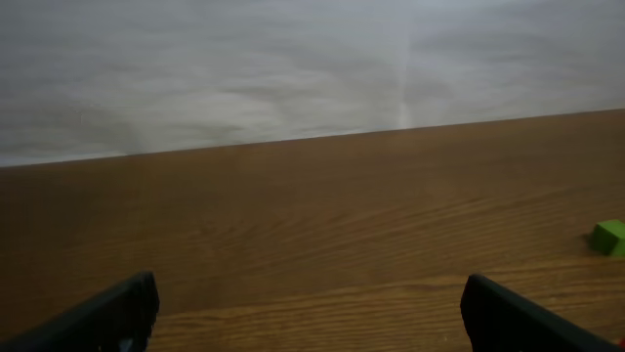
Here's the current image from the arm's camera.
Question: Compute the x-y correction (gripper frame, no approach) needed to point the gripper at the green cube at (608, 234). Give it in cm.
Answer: Right: 30.3 centimeters, down: 12.6 centimeters.

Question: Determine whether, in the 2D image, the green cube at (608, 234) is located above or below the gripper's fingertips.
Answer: Above.

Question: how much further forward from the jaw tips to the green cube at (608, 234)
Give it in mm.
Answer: 216 millimeters.

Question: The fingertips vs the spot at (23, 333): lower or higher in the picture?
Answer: Higher.

